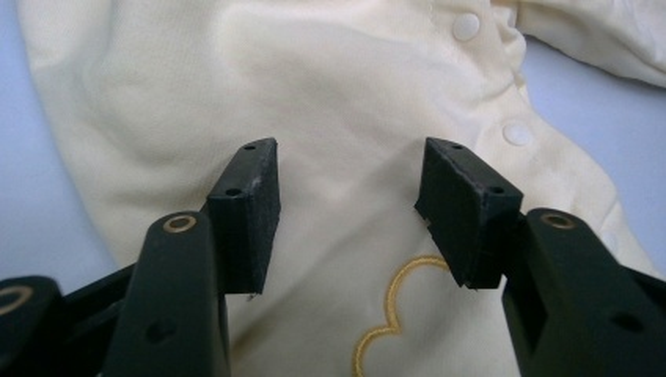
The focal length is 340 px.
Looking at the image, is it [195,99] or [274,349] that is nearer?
[274,349]

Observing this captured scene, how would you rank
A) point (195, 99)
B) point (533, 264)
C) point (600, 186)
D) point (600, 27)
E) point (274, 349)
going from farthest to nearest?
point (600, 27), point (600, 186), point (195, 99), point (274, 349), point (533, 264)

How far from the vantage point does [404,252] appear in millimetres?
102

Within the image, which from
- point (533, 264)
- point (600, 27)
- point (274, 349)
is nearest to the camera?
point (533, 264)

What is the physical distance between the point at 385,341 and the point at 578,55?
0.156 m

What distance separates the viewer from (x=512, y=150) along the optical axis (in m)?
0.127

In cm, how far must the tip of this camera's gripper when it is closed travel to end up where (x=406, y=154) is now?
2.0

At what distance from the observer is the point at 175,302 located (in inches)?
2.09

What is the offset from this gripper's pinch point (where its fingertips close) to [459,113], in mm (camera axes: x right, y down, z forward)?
(42, -23, 19)

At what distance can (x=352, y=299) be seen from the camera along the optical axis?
9.8cm

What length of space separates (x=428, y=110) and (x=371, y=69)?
0.086ft

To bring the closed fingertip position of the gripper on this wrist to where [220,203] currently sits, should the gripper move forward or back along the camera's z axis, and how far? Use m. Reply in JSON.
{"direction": "back", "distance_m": 0.035}

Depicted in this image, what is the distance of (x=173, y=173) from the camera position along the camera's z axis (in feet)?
0.326

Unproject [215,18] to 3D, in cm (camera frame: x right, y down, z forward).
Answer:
(-4.3, -6.3, 12.4)

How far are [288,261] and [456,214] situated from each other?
4.7 centimetres

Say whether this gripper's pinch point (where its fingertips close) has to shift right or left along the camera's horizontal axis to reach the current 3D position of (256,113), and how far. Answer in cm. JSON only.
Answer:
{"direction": "left", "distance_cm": 2.9}

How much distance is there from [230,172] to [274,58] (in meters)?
0.058

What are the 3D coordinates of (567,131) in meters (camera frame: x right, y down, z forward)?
(0.098, -0.024, 0.142)

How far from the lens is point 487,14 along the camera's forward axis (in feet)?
0.467

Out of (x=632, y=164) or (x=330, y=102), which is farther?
(x=632, y=164)

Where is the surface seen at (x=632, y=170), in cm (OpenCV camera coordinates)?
(12.4, -0.8, 14.0)

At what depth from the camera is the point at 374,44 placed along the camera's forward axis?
0.435 ft

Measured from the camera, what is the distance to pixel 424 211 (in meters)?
0.104

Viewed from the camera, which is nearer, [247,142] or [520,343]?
[520,343]

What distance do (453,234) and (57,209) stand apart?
112mm

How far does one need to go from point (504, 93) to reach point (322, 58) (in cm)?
7.7

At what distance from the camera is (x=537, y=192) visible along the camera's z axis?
120 mm
